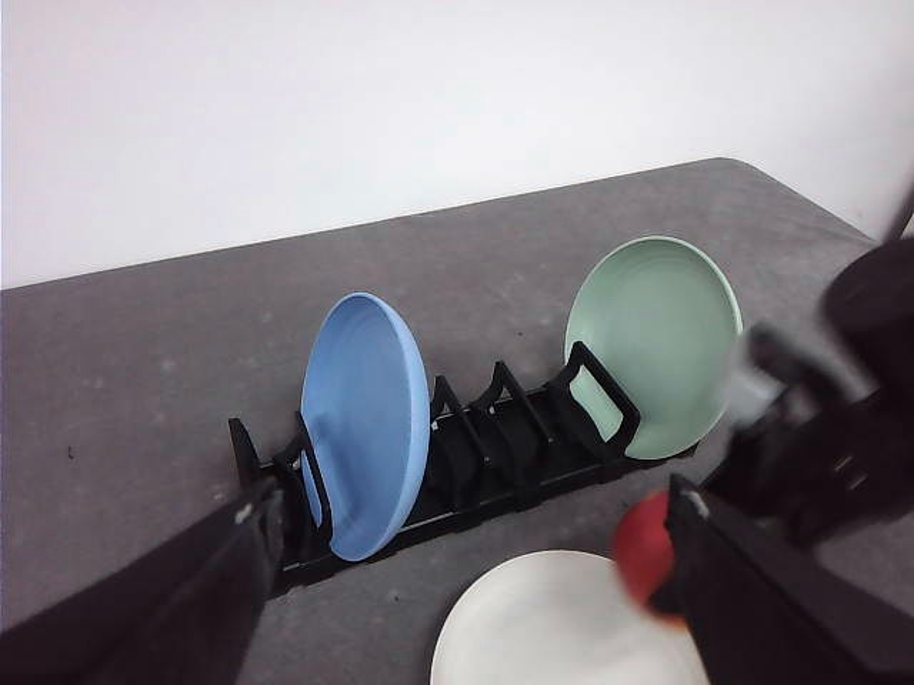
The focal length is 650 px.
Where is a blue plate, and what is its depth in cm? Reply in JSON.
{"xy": [366, 391], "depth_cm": 51.9}
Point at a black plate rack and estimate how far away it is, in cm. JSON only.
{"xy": [509, 450], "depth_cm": 57.6}
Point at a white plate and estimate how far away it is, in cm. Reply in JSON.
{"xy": [550, 617], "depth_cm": 48.9}
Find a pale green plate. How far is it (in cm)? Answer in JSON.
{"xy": [654, 310], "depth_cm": 60.5}
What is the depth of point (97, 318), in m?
0.709
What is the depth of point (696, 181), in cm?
106.4
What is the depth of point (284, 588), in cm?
49.5
